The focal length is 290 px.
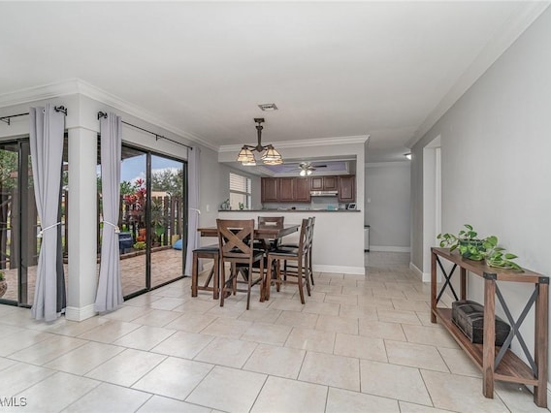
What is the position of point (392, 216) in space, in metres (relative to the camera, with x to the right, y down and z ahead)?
(3.15, 0.28, 7.76)

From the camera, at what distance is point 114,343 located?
2.38m

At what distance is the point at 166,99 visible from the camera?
3278mm

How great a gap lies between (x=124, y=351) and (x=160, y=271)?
217cm

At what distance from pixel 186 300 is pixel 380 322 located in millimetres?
2241

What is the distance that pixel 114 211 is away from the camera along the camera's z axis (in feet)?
10.3

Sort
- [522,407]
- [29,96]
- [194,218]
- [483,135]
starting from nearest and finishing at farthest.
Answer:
[522,407] → [483,135] → [29,96] → [194,218]

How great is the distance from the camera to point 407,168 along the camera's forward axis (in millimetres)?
7655

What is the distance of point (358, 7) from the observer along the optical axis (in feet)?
5.79

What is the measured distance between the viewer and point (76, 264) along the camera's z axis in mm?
2875

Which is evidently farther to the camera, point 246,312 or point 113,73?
point 246,312

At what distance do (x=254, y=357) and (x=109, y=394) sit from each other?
0.97 metres

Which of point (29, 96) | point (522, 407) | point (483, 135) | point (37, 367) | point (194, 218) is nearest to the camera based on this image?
point (522, 407)

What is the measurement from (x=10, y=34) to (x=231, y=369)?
286 centimetres

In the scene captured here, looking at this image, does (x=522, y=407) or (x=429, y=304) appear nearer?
(x=522, y=407)

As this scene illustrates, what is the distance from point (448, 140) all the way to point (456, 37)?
154cm

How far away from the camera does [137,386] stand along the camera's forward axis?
71.5 inches

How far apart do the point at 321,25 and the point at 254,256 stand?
2.48m

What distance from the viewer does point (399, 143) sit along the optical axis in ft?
18.4

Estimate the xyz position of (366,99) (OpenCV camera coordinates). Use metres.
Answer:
(1.04, -1.23, 3.30)

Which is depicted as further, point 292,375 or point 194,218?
point 194,218

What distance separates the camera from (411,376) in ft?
6.40

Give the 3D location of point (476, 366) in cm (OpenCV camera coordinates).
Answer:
(144, 115, 207)
